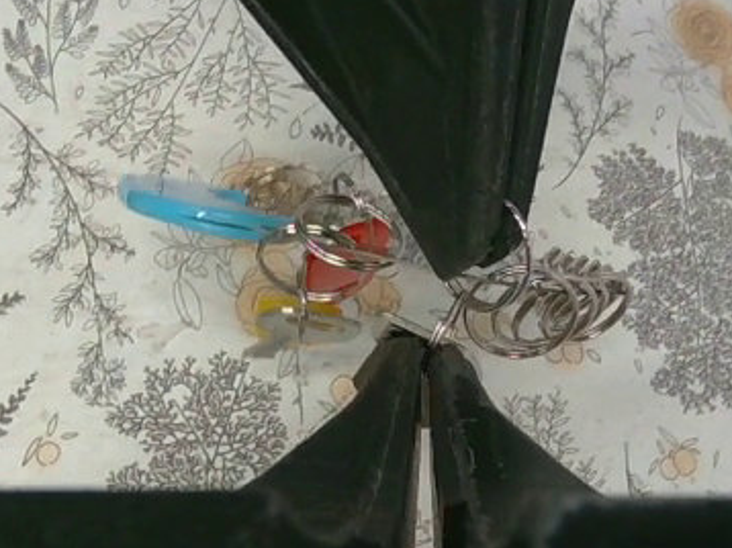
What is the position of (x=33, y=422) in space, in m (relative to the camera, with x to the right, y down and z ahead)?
(-0.110, 0.049, 0.274)

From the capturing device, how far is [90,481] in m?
0.270

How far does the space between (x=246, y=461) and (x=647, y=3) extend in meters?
0.283

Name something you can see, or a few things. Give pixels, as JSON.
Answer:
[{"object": "red key", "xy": [336, 272]}, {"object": "yellow key", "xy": [281, 303]}, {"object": "keyring", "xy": [528, 301]}]

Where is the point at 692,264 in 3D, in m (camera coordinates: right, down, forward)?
(0.140, -0.004, 0.333)

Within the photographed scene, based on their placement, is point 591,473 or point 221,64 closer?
point 591,473

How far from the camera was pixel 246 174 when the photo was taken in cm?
31.5

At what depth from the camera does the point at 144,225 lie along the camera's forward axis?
30.2 centimetres

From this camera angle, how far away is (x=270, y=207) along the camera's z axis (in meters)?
0.313

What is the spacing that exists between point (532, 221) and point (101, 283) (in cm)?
16.9

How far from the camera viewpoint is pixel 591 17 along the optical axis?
370 mm

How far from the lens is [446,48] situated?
12.7 centimetres

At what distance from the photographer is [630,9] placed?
0.375 meters

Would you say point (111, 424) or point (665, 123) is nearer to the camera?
point (111, 424)

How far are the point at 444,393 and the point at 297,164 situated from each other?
0.216m

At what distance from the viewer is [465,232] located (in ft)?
0.447

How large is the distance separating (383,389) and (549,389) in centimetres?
20.2
